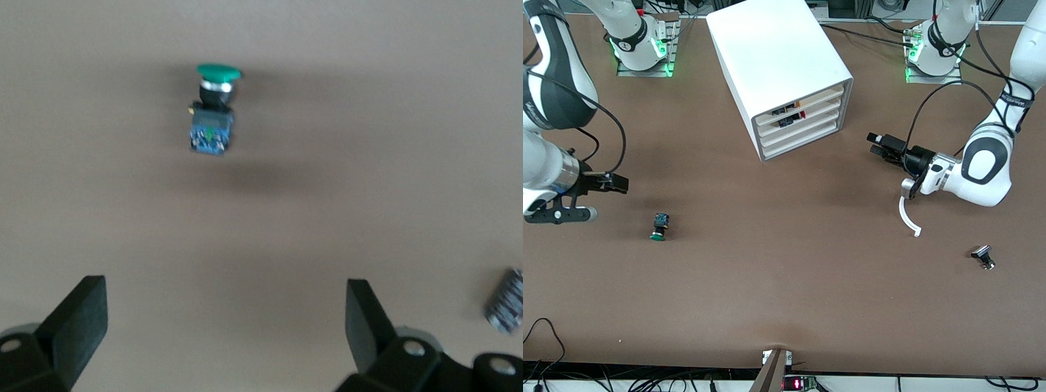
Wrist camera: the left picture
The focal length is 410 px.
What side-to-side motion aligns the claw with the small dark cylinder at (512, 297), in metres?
right by 0.275

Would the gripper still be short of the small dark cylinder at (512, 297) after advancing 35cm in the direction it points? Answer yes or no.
No

